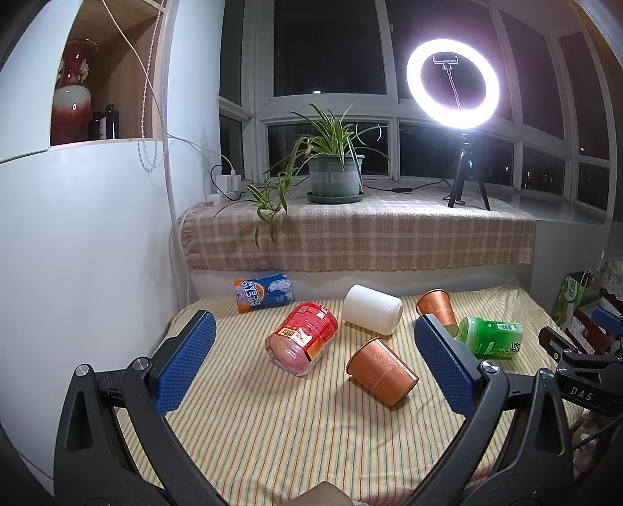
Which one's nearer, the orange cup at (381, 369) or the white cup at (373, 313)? The orange cup is closer to the camera.
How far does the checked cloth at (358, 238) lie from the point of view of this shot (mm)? About 481 millimetres from the camera.
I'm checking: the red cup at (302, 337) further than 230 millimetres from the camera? Yep.
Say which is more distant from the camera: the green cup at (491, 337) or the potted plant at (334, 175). The potted plant, by depth.
